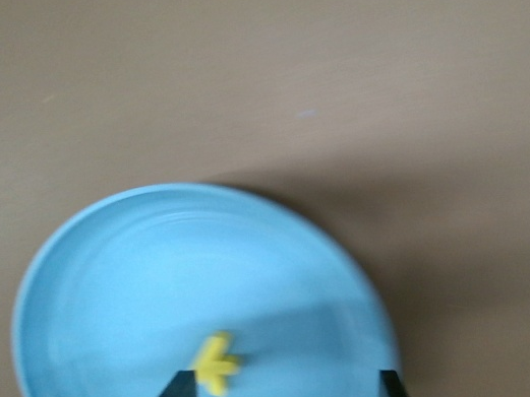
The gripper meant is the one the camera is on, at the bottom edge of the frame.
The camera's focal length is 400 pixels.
Along the gripper's pointing direction, the blue plate near column 188, row 253 lies ahead of the fingertips by 1.9 in.
To line the gripper up with the blue plate near column 188, row 253, it needs to move 2.2 in to the left.
The gripper's vertical error to the blue plate near column 188, row 253, expressed in its own frame, is 2.0 in up.
